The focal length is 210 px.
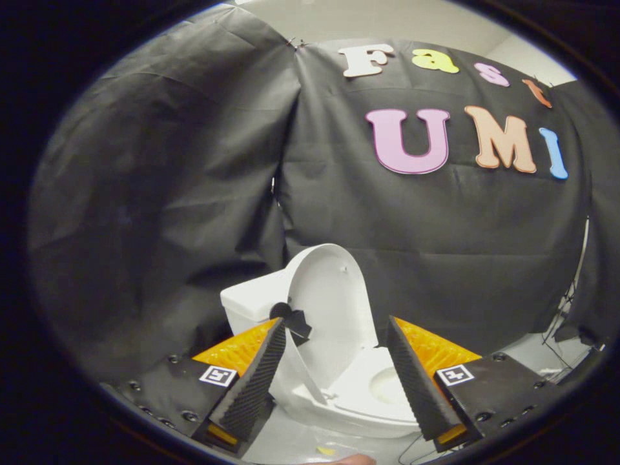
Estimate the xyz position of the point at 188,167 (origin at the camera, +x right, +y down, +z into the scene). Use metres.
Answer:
(-0.344, -0.205, 0.492)

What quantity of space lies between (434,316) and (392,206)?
20.61 inches

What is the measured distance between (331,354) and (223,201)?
563mm

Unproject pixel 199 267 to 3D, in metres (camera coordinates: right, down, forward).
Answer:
(-0.291, 0.098, 0.495)

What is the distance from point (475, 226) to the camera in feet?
1.914

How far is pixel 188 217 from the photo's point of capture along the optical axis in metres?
0.493

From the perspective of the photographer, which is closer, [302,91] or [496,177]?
[496,177]

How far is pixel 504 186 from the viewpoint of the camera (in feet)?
1.681

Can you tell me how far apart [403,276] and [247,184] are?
0.657 m

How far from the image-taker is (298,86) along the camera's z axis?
742 mm

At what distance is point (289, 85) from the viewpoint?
2.332 feet

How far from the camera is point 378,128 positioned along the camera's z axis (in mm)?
687

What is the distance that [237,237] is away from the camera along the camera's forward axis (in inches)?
23.75

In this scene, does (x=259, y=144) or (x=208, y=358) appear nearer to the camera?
(x=208, y=358)

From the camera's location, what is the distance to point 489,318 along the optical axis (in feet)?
1.837

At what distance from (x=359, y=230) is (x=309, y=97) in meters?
0.710

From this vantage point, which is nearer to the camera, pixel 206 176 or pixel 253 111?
pixel 206 176

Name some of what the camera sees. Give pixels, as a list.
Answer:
- white toilet (369, 413)
- pale floor (537, 355)
- small yellow scrap (326, 451)
